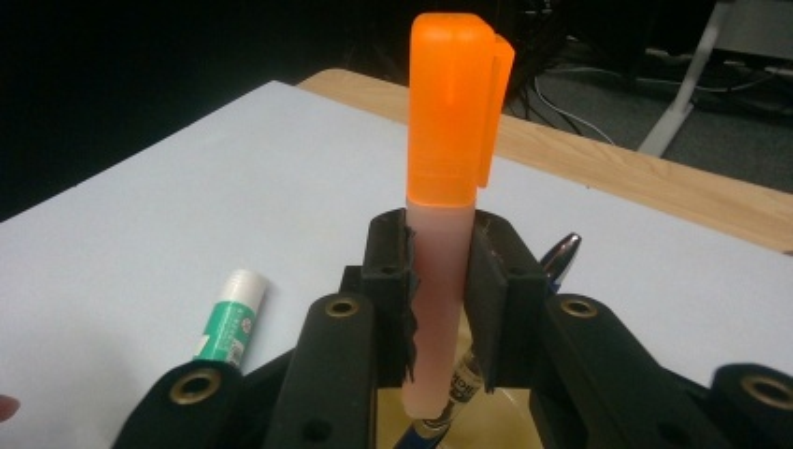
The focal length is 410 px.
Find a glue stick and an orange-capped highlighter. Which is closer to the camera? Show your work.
Glue stick: pixel (230, 317), depth ≈ 23.7 cm
Orange-capped highlighter: pixel (449, 141), depth ≈ 8.0 cm
Depths: 8.0 < 23.7
Answer: orange-capped highlighter
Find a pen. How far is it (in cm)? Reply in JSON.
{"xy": [558, 255], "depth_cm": 11.2}
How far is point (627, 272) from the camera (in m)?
0.26
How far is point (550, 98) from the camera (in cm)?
163.0
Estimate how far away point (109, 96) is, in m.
0.89
